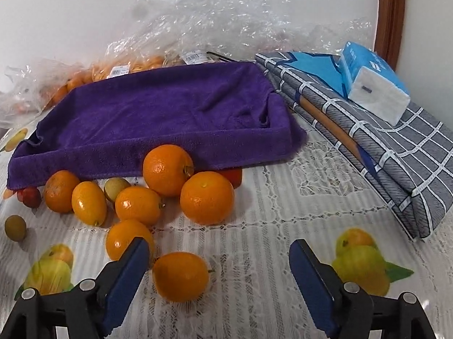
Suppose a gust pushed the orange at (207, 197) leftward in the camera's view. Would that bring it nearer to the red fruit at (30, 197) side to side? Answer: yes
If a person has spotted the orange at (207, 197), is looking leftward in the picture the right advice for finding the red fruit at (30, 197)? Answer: yes
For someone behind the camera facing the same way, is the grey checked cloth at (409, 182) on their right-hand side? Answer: yes
